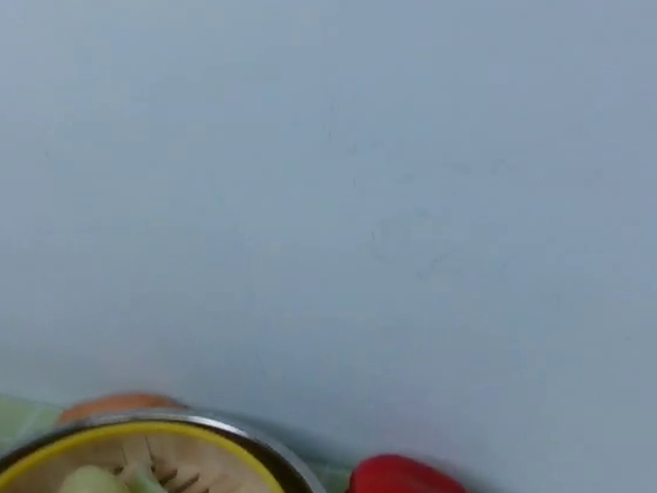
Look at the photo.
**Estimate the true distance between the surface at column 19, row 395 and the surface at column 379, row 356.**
Approximately 33.2 cm

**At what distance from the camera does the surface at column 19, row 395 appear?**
Approximately 88.0 cm

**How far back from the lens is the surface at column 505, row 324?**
Approximately 66.3 cm

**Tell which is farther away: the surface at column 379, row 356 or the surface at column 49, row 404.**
The surface at column 49, row 404

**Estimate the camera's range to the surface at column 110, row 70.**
Approximately 63.6 cm

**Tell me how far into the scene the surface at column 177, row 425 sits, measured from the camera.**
Approximately 68.3 cm

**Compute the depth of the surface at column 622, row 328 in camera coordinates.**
Approximately 63.4 cm

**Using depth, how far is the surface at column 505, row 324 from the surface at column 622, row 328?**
Approximately 7.2 cm

